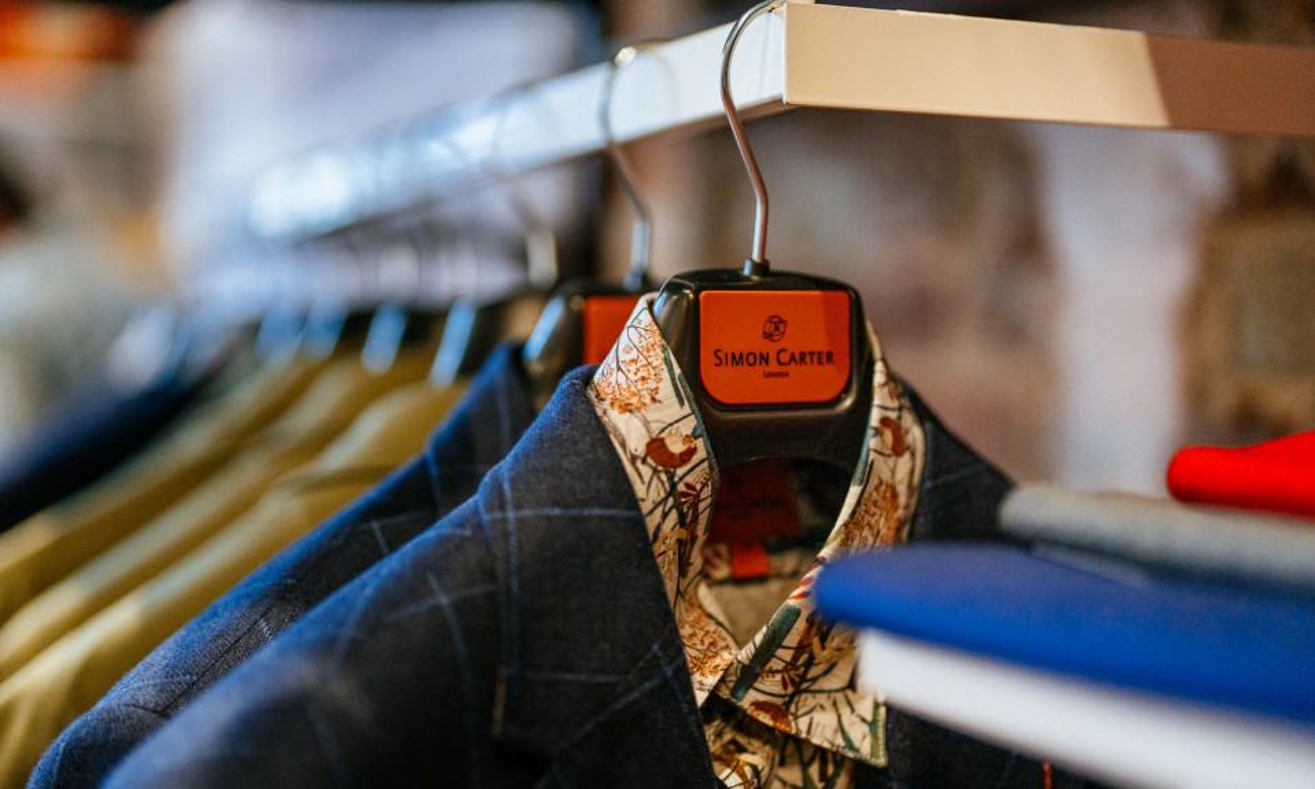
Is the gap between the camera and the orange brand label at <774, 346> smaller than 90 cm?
Yes.
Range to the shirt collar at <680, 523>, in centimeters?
About 53.5 cm from the camera.
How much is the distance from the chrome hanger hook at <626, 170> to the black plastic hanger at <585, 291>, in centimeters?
They're about 6.8 cm apart.
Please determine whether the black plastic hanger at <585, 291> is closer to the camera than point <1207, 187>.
Yes.
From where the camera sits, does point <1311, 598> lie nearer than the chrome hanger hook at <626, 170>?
Yes.
